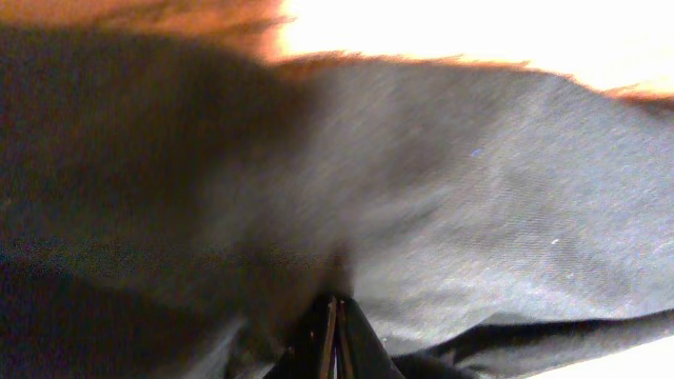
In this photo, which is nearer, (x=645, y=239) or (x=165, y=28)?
(x=165, y=28)

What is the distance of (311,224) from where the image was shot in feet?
0.31

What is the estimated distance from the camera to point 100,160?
8.1 cm

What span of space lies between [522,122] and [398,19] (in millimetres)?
48

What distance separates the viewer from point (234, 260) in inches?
3.79

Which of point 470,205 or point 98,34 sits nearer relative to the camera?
point 98,34

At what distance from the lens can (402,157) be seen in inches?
3.68

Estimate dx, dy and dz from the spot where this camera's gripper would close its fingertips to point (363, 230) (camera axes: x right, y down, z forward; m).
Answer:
(0.008, -0.022, 0.003)

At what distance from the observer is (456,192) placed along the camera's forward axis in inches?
3.88

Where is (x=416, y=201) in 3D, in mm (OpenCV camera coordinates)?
(22, 3, 98)

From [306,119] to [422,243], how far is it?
0.165 feet

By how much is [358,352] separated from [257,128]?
56 mm

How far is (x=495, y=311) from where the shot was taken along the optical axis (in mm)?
126

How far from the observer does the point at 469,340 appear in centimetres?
14.5

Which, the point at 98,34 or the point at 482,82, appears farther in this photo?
the point at 482,82

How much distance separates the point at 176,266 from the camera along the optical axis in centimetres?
9.4

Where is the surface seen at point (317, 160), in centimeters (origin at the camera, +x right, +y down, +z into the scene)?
(-0.5, -0.8, 9.0)

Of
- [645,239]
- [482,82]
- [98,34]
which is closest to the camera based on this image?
[98,34]

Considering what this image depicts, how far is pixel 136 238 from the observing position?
8.9cm

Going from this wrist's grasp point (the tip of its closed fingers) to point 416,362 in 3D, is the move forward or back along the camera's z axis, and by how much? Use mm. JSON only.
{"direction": "forward", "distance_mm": 43}

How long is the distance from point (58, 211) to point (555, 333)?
18.2 centimetres

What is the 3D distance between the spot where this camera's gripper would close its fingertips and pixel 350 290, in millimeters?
11

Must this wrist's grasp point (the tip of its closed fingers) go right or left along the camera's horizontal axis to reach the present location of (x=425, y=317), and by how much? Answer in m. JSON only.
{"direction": "right", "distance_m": 0.031}

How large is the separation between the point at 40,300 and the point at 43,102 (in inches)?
2.08

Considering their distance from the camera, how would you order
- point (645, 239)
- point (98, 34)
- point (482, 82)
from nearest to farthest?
point (98, 34) → point (482, 82) → point (645, 239)

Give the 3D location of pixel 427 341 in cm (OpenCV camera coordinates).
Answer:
(3.3, 5.6, 12.6)

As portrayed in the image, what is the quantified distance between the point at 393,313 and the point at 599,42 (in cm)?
9.9
